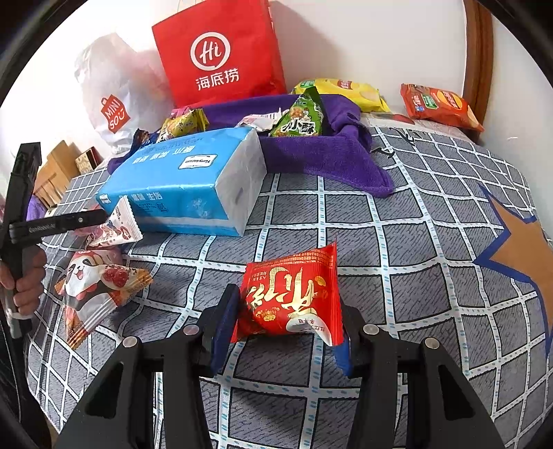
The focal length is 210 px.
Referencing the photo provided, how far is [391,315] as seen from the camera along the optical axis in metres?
0.106

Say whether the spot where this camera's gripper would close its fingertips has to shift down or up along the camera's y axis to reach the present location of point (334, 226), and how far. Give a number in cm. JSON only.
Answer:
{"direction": "up", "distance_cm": 4.3}

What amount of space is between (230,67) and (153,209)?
1.064 ft

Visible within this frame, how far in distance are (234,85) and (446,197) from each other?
0.385 meters

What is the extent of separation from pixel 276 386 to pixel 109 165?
0.366 metres

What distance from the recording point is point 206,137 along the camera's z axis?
0.515ft

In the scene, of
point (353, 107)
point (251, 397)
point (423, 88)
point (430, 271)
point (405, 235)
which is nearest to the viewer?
point (251, 397)

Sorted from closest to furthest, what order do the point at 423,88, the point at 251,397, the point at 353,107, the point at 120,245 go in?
the point at 251,397 → the point at 120,245 → the point at 353,107 → the point at 423,88

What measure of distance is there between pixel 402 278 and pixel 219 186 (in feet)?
0.417

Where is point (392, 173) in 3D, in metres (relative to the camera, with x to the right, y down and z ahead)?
(0.108, -0.060, 0.183)

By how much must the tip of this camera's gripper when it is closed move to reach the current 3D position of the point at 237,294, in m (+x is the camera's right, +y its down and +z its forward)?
(-0.023, -0.007, -0.028)

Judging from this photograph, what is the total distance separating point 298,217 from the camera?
16.6 centimetres

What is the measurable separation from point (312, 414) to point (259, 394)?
2.8 cm

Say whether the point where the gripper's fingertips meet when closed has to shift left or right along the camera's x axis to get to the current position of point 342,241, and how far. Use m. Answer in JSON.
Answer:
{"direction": "right", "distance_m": 0.041}

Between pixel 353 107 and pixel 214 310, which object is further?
pixel 353 107

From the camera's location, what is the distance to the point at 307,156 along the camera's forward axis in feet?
0.605

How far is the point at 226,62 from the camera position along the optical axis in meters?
0.287

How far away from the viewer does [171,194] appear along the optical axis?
0.424 feet

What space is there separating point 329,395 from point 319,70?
52.5 centimetres

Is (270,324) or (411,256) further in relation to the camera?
(411,256)

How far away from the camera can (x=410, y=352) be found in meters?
0.061

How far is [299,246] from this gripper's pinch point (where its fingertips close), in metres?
0.035

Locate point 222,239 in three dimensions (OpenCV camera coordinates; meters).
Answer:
(-0.045, 0.004, 0.158)

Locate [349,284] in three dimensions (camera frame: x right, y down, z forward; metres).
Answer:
(0.041, 0.030, 0.124)

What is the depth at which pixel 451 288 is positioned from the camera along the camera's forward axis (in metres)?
0.099

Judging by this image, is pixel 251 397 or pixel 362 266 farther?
pixel 362 266

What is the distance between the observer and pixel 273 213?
17.3 cm
